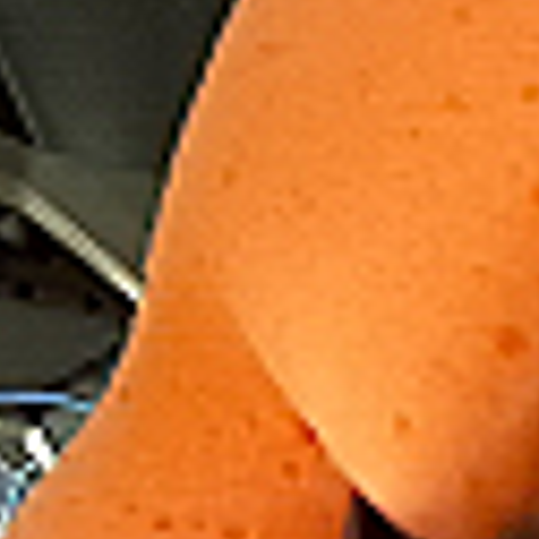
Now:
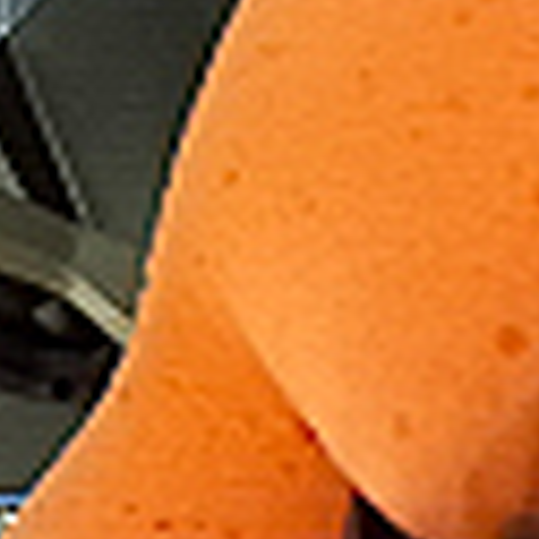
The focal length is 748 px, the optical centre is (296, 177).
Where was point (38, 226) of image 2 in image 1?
out of view
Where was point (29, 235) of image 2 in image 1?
out of view
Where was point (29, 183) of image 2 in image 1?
out of view
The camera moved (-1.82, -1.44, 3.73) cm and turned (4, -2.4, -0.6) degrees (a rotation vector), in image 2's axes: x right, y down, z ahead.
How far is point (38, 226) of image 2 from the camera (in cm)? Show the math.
In image 1: out of view, so can't triangulate
Depth by eye: about 31.8 cm
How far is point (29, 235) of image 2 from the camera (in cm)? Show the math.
In image 1: out of view, so can't triangulate
Depth by eye: about 31.2 cm
